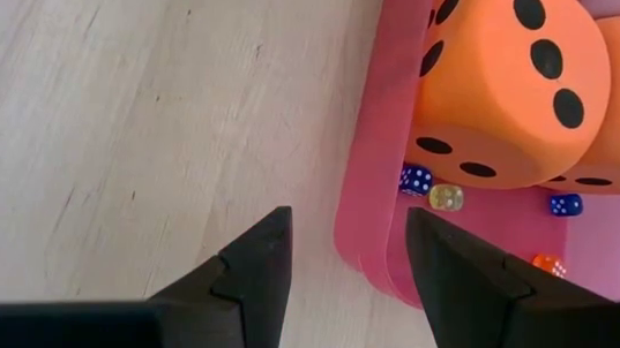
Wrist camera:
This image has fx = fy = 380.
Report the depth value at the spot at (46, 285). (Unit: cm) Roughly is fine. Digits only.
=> 15
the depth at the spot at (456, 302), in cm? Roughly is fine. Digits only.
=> 8
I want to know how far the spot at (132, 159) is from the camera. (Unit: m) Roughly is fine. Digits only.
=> 0.17
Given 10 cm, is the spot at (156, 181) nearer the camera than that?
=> no
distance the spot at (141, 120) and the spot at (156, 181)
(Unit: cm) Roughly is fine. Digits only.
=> 3
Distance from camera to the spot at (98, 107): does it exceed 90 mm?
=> yes
